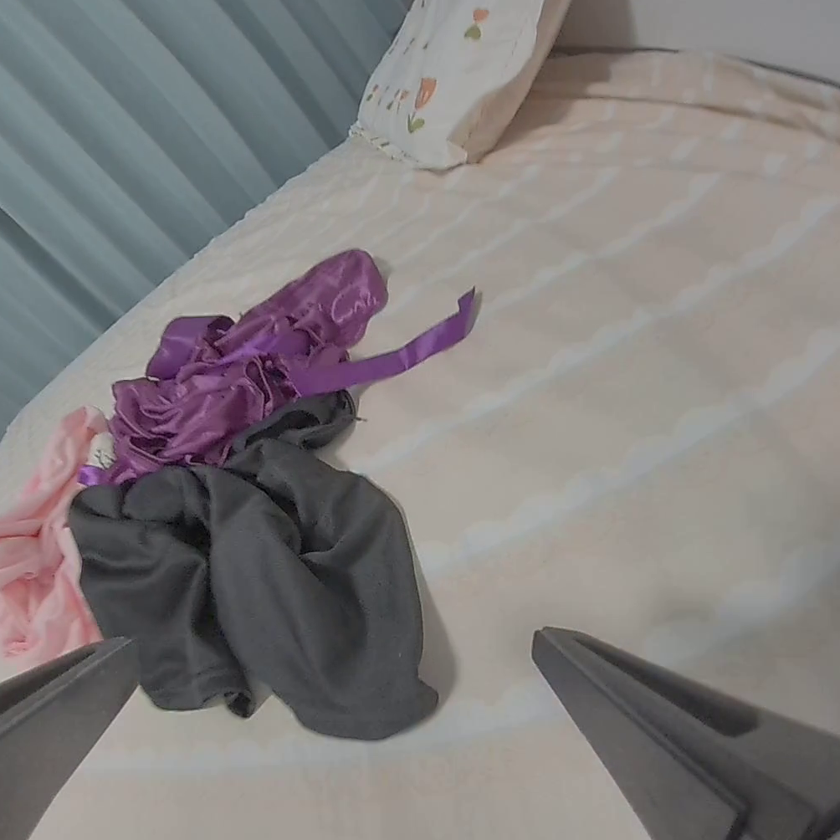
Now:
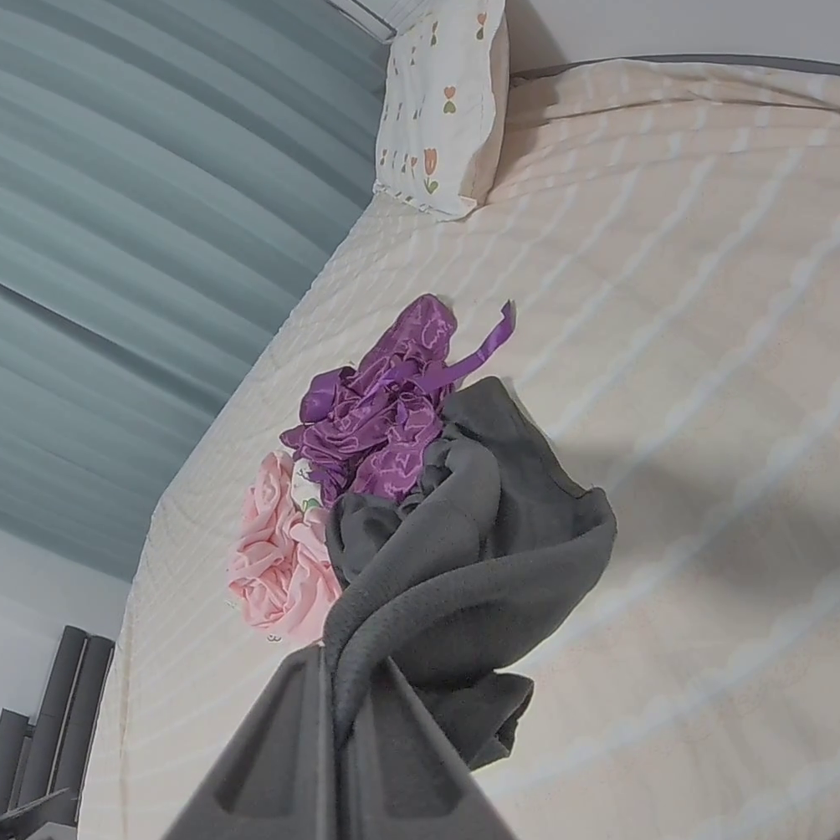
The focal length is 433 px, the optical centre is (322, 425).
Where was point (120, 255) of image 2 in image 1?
[51, 125]
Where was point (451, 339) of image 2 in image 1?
[371, 319]
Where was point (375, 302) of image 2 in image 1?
[298, 249]
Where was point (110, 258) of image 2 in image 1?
[39, 126]
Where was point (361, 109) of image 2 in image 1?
[369, 45]
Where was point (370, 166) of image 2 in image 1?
[355, 106]
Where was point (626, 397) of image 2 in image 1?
[642, 527]
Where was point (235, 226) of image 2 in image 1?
[186, 128]
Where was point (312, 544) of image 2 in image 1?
[74, 564]
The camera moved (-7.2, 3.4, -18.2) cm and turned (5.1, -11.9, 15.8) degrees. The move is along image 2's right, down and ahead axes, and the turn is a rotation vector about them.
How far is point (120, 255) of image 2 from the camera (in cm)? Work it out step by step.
In image 1: (51, 125)
Lens distortion: too large to triangulate
Estimated depth ≈ 155.3 cm
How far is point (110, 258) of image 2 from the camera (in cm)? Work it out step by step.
In image 1: (39, 126)
Lens distortion: too large to triangulate
Estimated depth ≈ 155.5 cm
